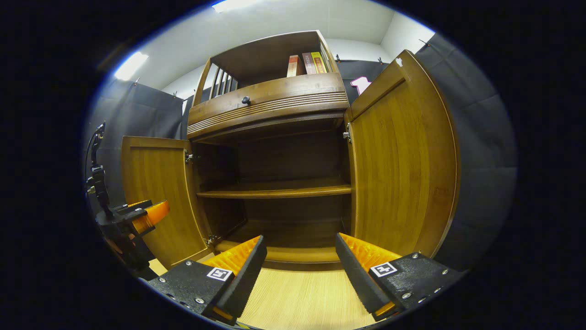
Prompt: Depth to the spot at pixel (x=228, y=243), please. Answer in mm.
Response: 536 millimetres or so.

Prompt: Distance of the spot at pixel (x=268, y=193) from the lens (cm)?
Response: It's roughly 42.5 centimetres from the lens.

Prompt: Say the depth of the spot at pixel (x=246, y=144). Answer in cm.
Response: I'd say 80.0 centimetres.

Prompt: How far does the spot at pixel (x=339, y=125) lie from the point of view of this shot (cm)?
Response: The camera is 49.7 centimetres from the spot at pixel (x=339, y=125).

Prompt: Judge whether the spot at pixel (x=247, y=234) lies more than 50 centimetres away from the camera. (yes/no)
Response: yes

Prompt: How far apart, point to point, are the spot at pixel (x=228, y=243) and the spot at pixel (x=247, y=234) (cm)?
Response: It comes to 12.8 centimetres.

